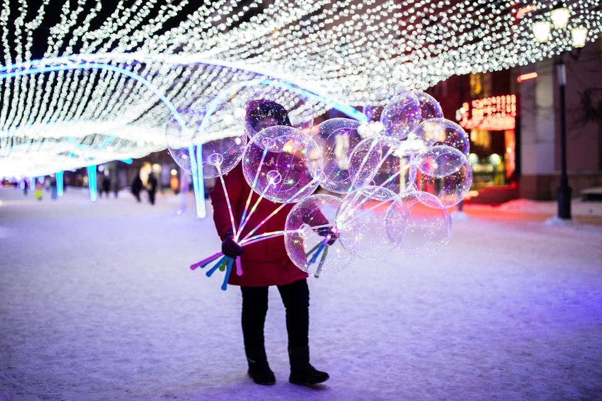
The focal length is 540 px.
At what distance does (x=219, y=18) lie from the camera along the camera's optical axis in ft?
29.2

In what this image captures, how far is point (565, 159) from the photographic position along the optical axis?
1355 cm

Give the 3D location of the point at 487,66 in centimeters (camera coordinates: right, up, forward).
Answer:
(344, 246, 998)

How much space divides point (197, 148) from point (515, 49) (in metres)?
8.54

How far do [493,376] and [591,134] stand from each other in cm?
2063

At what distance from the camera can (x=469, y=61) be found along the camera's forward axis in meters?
10.1

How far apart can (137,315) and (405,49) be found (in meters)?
7.63

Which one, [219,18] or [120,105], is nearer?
[219,18]

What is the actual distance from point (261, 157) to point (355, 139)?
0.74 m

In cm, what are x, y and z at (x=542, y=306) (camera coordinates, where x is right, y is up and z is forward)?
(238, -104, 534)

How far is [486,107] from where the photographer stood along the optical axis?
23.5 m

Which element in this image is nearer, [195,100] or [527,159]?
[195,100]

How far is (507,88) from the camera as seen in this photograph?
28.3 meters

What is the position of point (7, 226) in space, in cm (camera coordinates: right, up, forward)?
(-865, -76, 1597)

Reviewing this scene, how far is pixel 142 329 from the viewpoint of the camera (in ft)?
15.9

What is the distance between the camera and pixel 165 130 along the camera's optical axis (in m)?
3.88

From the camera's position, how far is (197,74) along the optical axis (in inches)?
531

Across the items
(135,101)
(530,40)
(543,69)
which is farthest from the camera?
(543,69)

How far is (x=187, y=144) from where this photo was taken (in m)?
3.88

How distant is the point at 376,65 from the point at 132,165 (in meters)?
55.3

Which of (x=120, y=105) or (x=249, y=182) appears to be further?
(x=120, y=105)

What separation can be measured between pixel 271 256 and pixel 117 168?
5426 cm

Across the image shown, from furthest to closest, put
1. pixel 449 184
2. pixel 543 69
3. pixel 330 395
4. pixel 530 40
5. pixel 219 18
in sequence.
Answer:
1. pixel 543 69
2. pixel 530 40
3. pixel 219 18
4. pixel 449 184
5. pixel 330 395
